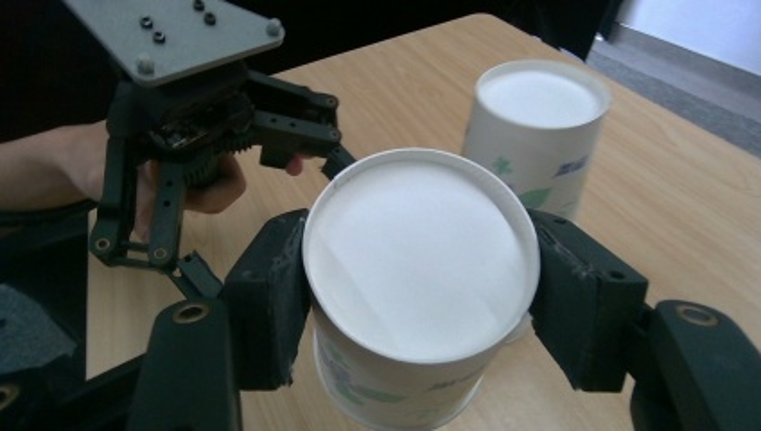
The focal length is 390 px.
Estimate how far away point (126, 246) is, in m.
0.172
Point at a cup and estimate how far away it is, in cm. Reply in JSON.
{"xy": [542, 101], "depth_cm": 16.2}
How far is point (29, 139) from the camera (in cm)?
24.6
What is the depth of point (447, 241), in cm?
8.6
